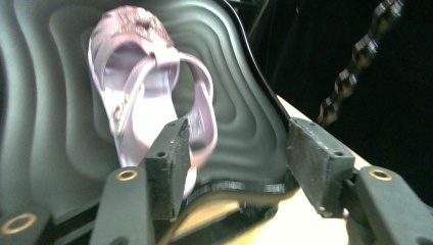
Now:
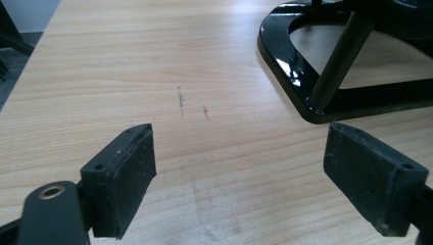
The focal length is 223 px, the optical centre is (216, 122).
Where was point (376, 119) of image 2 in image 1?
out of view
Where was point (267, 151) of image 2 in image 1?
out of view
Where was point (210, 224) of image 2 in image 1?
out of view
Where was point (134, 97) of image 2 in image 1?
out of view
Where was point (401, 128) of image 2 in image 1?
out of view
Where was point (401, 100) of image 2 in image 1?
out of view
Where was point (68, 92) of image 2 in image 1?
out of view
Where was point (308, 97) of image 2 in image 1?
out of view
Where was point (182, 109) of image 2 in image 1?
out of view
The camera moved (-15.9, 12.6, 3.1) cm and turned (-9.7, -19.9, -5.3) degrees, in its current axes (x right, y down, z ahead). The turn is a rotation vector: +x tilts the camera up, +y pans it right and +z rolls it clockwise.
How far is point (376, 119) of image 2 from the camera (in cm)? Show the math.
Match in image 1: out of view, so can't triangulate
Depth ≈ 20.7 cm
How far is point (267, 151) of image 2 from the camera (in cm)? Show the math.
Match in image 1: out of view, so can't triangulate
Depth ≈ 17.5 cm
